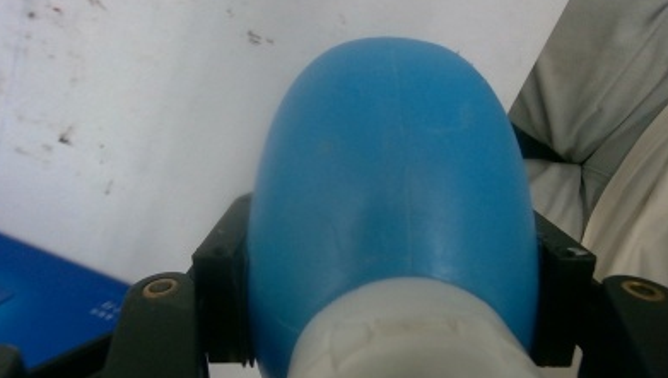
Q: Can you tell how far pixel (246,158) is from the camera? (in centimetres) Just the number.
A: 25
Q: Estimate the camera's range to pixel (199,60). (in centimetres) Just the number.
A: 23
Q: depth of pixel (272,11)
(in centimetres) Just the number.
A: 22
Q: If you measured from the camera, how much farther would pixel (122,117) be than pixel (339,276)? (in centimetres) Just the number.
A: 17
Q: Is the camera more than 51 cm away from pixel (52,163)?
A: no
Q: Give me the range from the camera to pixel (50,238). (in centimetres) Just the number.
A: 27
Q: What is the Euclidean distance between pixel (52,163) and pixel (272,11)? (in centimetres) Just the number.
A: 18
